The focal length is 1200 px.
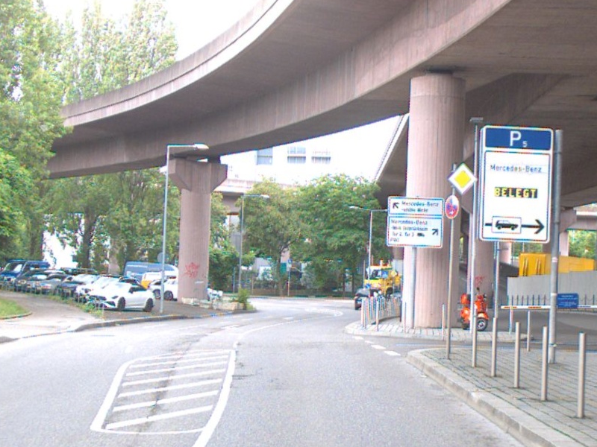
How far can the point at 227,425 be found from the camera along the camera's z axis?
13541 mm

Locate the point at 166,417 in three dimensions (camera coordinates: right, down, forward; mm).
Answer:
(-1569, 2193, 14234)

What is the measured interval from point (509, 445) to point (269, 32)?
4092cm

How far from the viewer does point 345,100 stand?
2111 inches

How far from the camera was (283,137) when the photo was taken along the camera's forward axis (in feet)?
226

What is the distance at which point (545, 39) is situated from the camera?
37.7 metres

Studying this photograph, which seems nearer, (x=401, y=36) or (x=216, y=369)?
(x=216, y=369)

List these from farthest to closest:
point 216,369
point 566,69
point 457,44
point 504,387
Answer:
1. point 566,69
2. point 457,44
3. point 216,369
4. point 504,387

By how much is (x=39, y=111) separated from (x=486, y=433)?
151ft

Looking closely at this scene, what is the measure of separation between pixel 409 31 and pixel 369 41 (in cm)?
609

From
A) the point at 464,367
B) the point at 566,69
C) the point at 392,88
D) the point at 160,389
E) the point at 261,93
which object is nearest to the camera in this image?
the point at 160,389

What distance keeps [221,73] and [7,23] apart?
37.5 ft

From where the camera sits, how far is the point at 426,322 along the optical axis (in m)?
42.5

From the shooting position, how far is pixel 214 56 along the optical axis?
6068cm

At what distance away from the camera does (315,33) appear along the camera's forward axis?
50975 millimetres

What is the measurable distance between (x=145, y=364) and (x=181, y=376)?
110 inches

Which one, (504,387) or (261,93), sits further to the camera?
(261,93)

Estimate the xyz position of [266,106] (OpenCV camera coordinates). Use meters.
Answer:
(-1.75, -6.08, 66.43)

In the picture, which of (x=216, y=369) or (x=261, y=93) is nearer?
(x=216, y=369)

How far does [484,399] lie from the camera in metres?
15.4

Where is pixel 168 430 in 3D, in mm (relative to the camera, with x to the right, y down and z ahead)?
(-1409, 2131, 12999)

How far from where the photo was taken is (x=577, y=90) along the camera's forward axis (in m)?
48.7

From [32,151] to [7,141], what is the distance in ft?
4.74
